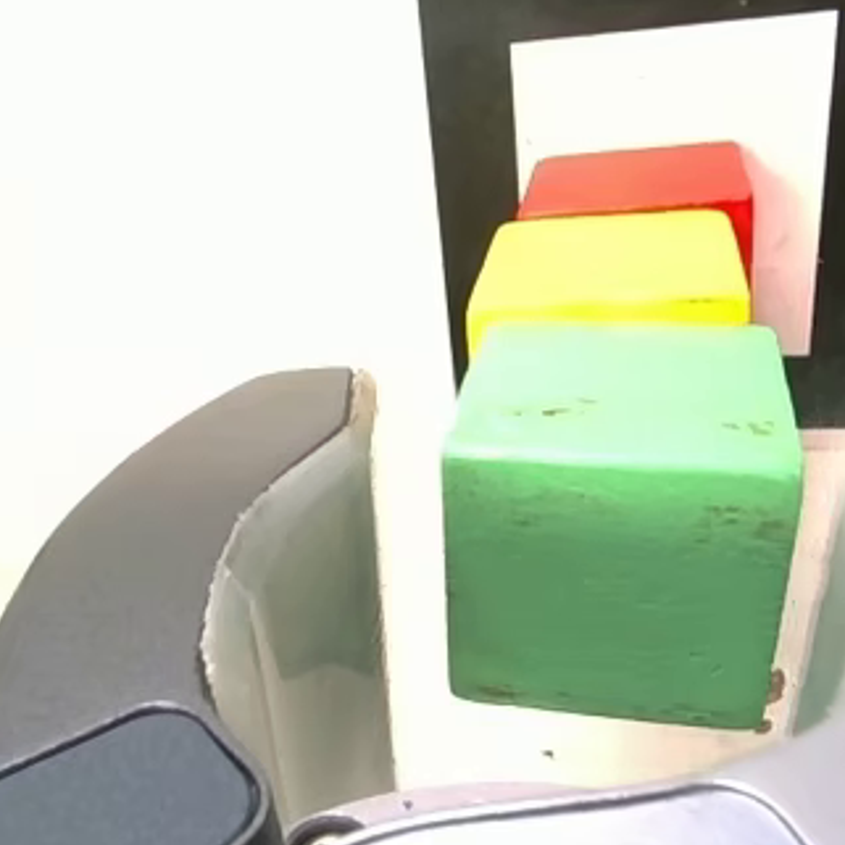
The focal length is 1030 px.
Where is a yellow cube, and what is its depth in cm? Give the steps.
Pixel: (601, 269)
Edges: (475, 289), (740, 260)
Size in pixels = √((740 - 475)² + (289 - 260)²) = 267 px
True size ≈ 3.9 cm
Depth = focal length · true size / size in pixels = 1030 · 3.9 / 267 = 15.0 cm
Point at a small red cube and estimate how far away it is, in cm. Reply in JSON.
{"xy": [683, 177], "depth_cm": 19.0}
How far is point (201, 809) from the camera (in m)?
0.066
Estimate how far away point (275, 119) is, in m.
0.227
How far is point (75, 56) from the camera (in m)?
0.230
